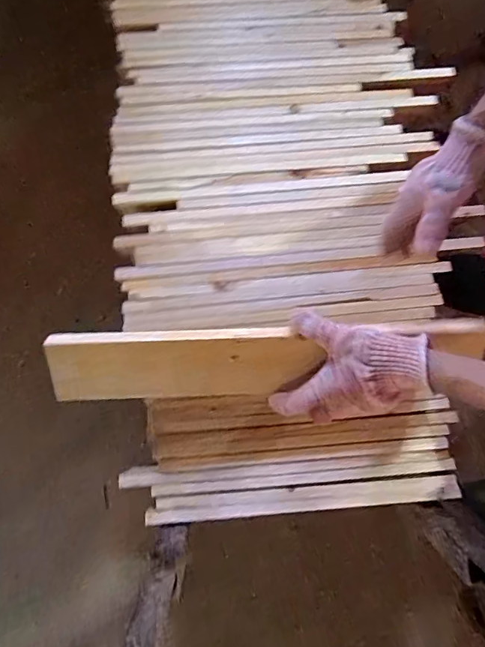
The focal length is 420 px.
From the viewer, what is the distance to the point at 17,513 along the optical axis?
1.127 m

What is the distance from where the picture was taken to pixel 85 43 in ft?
3.496

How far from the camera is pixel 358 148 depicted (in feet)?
2.185

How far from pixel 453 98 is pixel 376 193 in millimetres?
785

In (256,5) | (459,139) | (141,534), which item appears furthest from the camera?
(141,534)

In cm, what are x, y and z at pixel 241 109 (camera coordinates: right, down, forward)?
(-0.2, -36.4, 65.7)

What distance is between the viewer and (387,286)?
2.186ft

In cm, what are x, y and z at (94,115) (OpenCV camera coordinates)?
(-44.3, -62.2, 115.4)

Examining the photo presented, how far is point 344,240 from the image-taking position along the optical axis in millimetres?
660

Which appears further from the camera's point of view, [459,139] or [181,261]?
[181,261]

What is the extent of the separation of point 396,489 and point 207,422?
315mm

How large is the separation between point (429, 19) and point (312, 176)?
842 mm

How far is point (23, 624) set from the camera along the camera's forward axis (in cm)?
111.4

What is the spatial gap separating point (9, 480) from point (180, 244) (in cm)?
79.9

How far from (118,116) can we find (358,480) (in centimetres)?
70.6

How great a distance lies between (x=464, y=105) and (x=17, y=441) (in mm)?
1519

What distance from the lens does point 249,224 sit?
2.165 feet

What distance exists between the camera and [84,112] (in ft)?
3.773

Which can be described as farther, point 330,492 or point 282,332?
point 330,492

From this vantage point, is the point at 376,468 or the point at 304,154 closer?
the point at 304,154

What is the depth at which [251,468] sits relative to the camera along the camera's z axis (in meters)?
0.744

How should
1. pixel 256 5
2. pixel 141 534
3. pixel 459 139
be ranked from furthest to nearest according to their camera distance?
pixel 141 534 > pixel 256 5 > pixel 459 139

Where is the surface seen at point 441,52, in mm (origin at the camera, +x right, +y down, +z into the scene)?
(583, -790, 1087)
